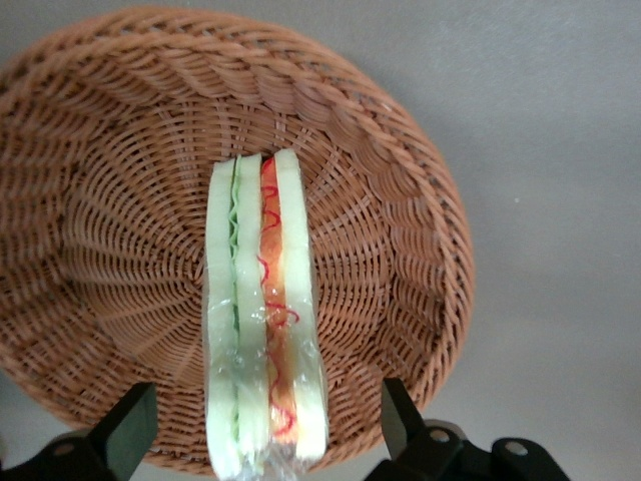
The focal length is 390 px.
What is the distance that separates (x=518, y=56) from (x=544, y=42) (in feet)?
0.05

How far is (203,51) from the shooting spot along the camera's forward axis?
16.7 cm

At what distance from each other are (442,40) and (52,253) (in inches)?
10.51

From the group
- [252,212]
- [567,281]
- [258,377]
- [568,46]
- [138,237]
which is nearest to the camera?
[258,377]

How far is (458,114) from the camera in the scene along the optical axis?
0.730 feet

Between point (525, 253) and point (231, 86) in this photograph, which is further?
point (525, 253)

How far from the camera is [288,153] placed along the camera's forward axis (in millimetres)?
200

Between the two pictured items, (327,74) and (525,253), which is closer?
(327,74)

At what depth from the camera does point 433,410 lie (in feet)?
1.04

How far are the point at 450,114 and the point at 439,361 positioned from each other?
0.463 ft

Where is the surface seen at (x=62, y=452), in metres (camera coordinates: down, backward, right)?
(0.053, -0.099, -0.067)

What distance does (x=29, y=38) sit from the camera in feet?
0.70

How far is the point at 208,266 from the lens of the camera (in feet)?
0.60

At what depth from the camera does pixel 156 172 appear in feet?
0.74

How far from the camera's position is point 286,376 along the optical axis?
164 millimetres

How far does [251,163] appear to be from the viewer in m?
0.20

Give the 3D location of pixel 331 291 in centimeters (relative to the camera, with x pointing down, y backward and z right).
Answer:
(2.9, -25.2, 0.5)

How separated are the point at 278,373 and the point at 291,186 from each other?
87 millimetres

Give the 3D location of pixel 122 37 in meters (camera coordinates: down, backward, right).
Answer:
(-0.087, -0.162, -0.084)

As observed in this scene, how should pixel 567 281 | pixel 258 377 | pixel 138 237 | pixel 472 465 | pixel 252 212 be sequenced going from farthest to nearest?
pixel 567 281
pixel 138 237
pixel 252 212
pixel 258 377
pixel 472 465

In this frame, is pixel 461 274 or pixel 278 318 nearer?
pixel 278 318

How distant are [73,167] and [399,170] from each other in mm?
189

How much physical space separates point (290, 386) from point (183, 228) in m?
0.13
